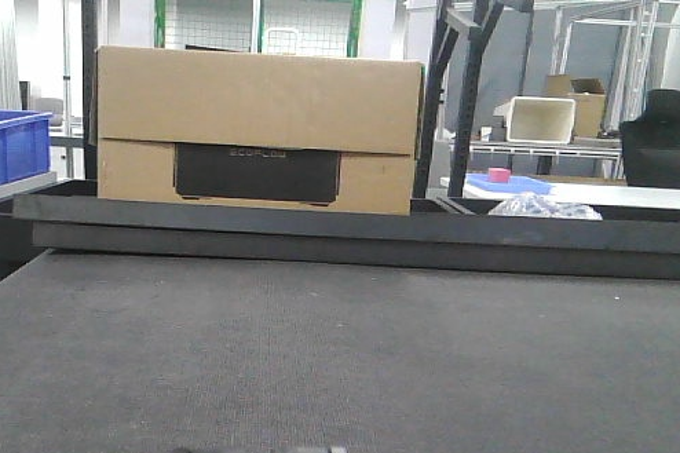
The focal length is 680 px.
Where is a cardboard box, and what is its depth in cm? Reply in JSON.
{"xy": [231, 130], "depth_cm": 94.6}
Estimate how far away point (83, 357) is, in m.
0.609
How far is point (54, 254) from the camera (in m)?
0.976
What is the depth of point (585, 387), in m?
0.594
